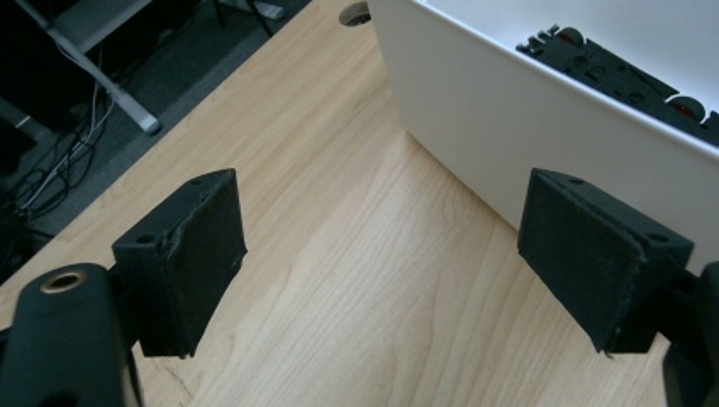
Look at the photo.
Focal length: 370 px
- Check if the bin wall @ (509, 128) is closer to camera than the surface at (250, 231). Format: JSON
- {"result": true}
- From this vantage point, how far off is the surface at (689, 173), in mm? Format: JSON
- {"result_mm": 111}
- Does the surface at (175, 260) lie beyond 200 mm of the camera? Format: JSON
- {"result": false}
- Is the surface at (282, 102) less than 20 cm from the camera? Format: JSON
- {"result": false}
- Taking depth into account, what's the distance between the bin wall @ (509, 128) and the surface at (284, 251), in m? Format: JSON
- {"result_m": 0.193}
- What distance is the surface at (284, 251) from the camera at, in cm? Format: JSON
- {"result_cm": 29.4}
